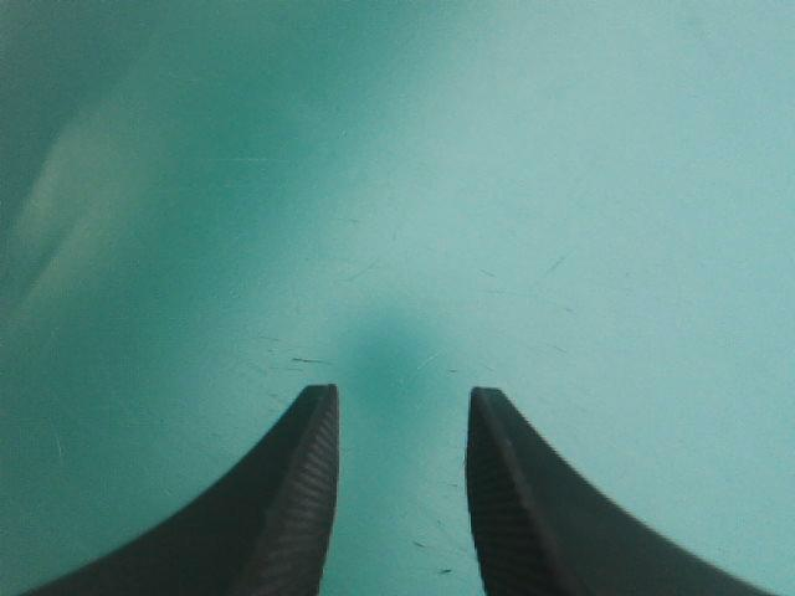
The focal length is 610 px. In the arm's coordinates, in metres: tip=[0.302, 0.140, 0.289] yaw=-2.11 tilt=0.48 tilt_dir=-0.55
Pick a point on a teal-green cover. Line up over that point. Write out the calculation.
Teal-green cover: pixel (398, 186)
Where the gripper would land: (393, 374)
Gap right in the picture ~ -0.001 m
Gap up in the picture ~ 0.102 m
Picture right, in the arm's axes = (cos(yaw), sin(yaw)) = (cos(-2.11), sin(-2.11)) = (-0.513, -0.858)
Picture up, in the arm's axes = (-sin(yaw), cos(yaw)) = (0.858, -0.513)
Move = gap right * picture right + gap up * picture up = -0.001 * (-0.513, -0.858) + 0.102 * (0.858, -0.513) = (0.088, -0.051) m
Goal = tip + move = (0.302, 0.140) + (0.088, -0.051) = (0.390, 0.089) m
Distance to move = sqrt(0.088**2 + (-0.051)**2) = 0.102 m
Lined up before the move (within 0.02 m)? 0.102 >= 0.02, so no
